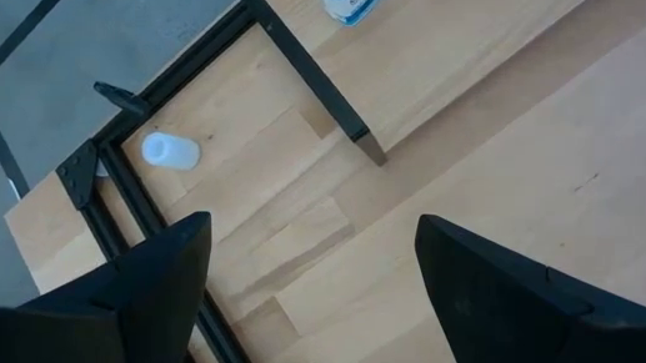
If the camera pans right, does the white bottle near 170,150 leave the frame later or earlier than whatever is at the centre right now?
earlier
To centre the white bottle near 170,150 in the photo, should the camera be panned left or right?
left
